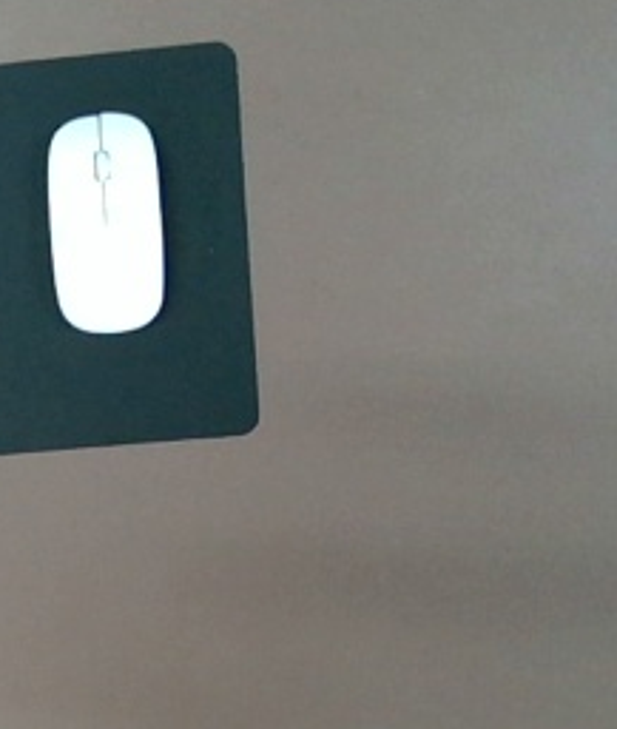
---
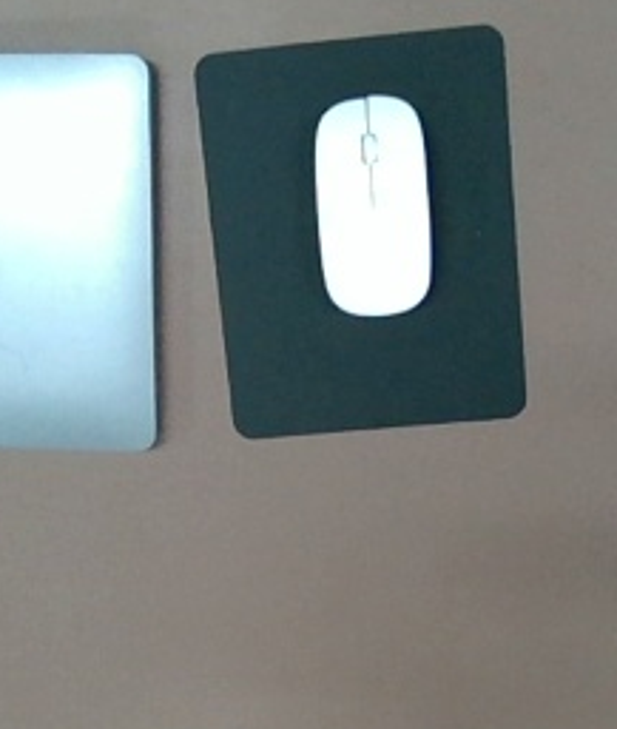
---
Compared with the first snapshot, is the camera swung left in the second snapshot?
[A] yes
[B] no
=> [A] yes
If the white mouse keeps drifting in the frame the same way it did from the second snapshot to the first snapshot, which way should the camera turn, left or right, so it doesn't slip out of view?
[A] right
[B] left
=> [B] left
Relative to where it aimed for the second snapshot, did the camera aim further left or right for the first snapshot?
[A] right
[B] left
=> [A] right
